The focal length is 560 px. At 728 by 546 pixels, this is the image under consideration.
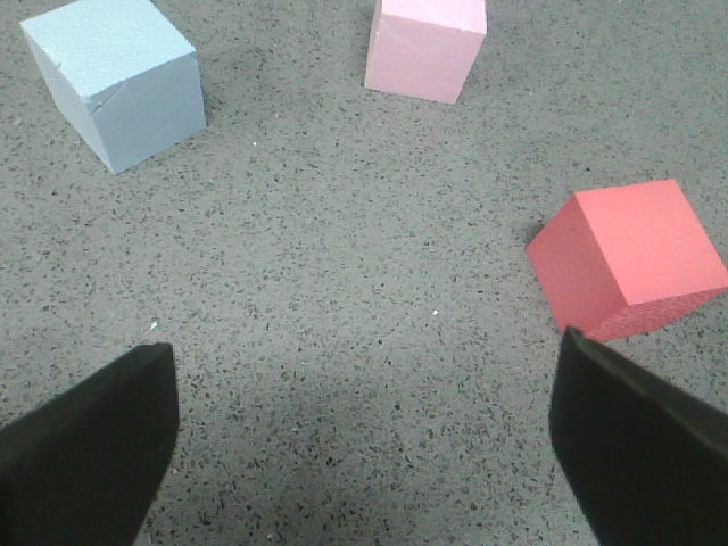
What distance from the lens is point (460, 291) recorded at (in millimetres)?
307

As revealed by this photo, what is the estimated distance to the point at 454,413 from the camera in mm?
274

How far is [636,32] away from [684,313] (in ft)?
0.84

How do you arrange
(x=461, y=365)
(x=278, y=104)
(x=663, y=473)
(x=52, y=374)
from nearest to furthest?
1. (x=663, y=473)
2. (x=52, y=374)
3. (x=461, y=365)
4. (x=278, y=104)

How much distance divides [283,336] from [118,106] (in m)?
0.14

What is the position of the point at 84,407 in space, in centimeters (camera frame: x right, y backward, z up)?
(-3.8, -7.6, -2.2)

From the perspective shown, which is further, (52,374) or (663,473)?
(52,374)

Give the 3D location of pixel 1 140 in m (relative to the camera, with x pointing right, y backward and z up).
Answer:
(-0.198, -0.307, 0.059)

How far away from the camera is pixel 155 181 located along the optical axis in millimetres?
310

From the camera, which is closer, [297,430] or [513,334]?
[297,430]

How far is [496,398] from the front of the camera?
281 millimetres

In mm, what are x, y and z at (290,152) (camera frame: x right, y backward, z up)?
(-44, -334, 57)

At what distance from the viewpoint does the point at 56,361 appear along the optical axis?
256 millimetres

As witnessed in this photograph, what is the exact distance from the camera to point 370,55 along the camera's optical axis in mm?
348

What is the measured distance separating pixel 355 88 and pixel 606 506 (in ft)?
1.04

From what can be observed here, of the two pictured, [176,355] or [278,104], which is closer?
[176,355]

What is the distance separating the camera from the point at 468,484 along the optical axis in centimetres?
26.0

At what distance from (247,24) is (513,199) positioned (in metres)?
0.21

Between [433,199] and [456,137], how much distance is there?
53 millimetres

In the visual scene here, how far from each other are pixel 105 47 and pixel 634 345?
314 millimetres

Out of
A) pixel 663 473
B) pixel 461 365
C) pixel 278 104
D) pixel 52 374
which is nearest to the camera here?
pixel 663 473

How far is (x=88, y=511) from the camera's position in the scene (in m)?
0.07

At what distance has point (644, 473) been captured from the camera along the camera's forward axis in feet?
0.26
